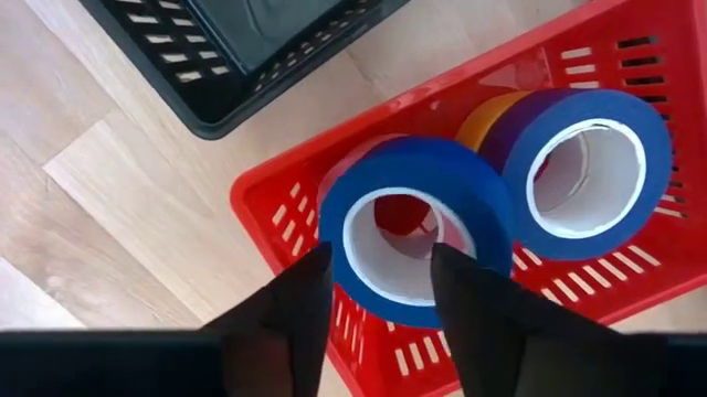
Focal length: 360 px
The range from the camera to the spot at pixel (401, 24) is 6 in.
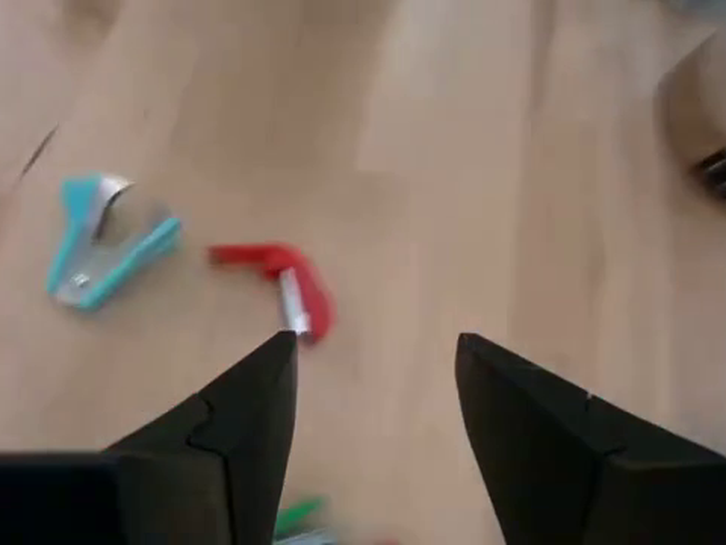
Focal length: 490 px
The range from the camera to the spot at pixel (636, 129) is 13 in.
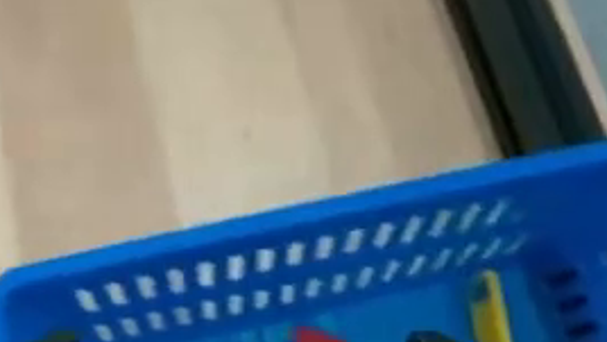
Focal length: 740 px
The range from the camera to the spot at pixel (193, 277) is 6 in.
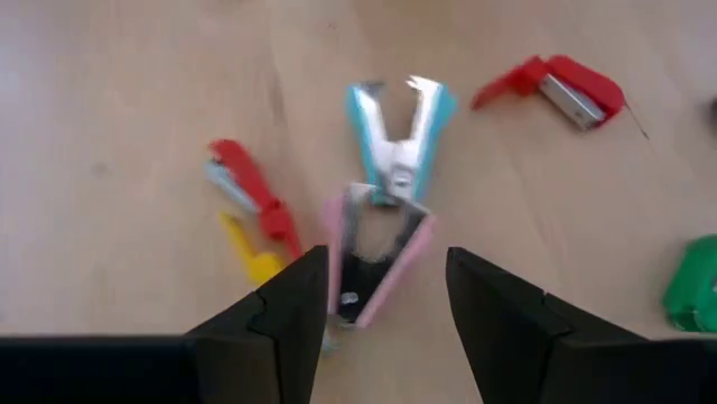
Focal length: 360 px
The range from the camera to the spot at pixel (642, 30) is 7 in.
